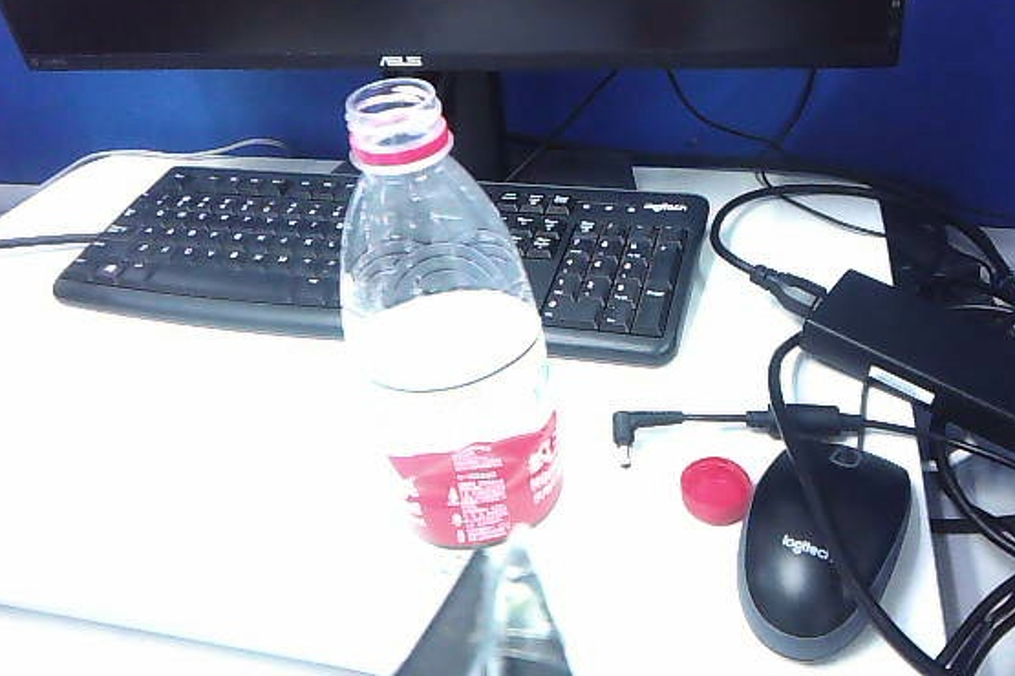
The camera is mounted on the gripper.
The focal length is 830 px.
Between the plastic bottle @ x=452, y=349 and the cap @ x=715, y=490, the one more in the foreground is the plastic bottle.
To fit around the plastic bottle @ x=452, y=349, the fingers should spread 7 centimetres.
